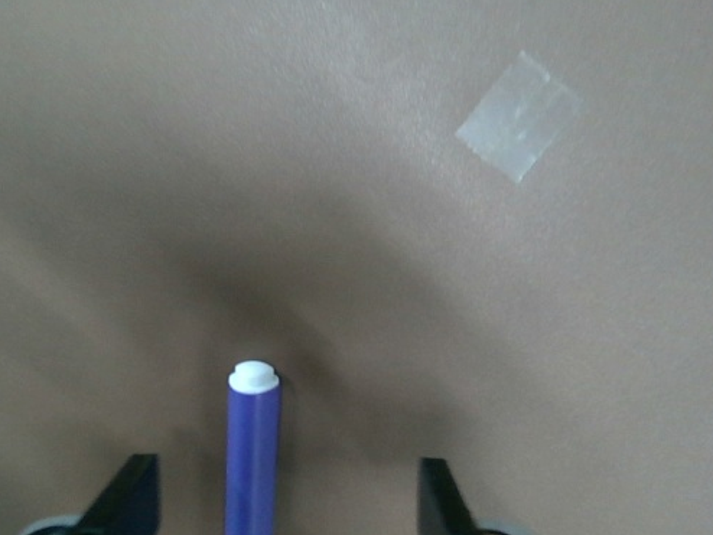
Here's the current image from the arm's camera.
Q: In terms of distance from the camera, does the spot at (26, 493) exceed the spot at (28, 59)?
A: Yes
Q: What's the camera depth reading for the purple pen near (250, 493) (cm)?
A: 17.1 centimetres
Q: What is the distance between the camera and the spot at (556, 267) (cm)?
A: 17.1 centimetres
